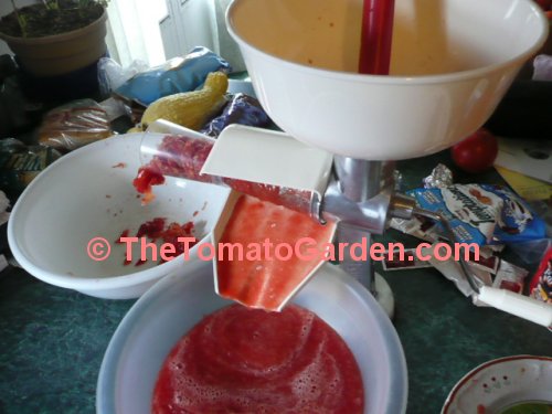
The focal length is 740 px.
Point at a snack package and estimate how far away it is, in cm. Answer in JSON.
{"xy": [476, 214], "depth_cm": 96.4}
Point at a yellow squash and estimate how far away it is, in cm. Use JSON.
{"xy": [190, 104], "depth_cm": 114.9}
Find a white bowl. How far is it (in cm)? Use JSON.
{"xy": [105, 215], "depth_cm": 102.4}
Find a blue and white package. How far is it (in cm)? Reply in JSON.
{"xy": [172, 76], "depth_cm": 124.3}
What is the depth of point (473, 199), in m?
0.988
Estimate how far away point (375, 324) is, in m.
0.815
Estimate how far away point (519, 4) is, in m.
0.675
